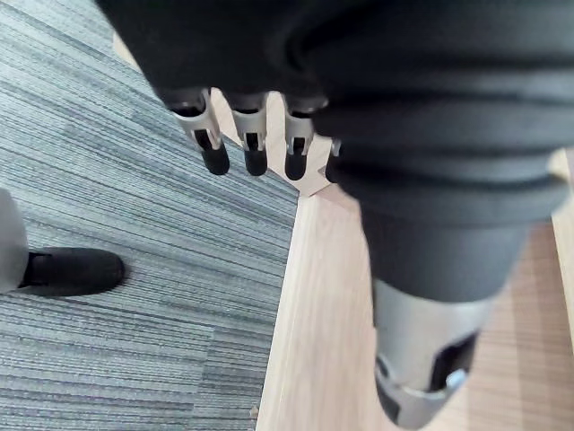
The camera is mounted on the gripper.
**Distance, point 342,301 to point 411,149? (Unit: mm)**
546 millimeters

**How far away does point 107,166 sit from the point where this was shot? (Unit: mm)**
449 millimeters

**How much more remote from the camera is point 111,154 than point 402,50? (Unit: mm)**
418 millimeters

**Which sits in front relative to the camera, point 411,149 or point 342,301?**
point 411,149

